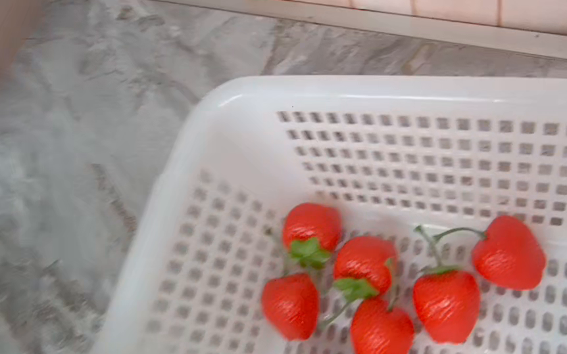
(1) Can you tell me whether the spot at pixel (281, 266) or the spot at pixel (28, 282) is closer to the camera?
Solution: spot at pixel (281, 266)
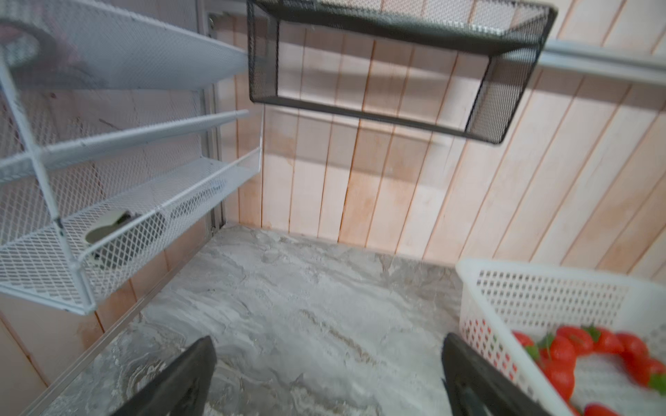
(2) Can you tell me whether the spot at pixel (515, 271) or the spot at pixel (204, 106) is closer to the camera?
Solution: spot at pixel (515, 271)
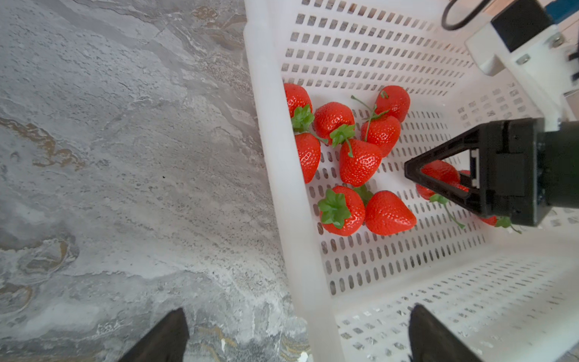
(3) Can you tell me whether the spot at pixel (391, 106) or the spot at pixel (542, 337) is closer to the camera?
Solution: spot at pixel (542, 337)
